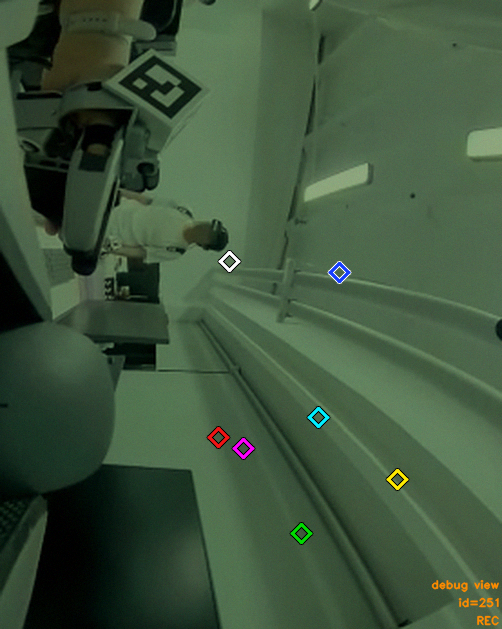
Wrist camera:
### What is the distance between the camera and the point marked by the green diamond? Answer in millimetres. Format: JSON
{"value_mm": 707}

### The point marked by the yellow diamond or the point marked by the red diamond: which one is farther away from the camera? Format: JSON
{"value": "point marked by the red diamond"}

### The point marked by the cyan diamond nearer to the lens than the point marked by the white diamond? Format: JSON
{"value": true}

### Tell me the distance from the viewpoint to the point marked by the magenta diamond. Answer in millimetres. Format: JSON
{"value_mm": 1134}

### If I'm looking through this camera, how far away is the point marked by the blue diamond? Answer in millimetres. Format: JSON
{"value_mm": 3559}

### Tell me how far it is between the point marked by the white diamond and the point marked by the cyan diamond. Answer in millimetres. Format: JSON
{"value_mm": 4018}

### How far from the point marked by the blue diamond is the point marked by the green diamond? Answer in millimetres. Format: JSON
{"value_mm": 3210}

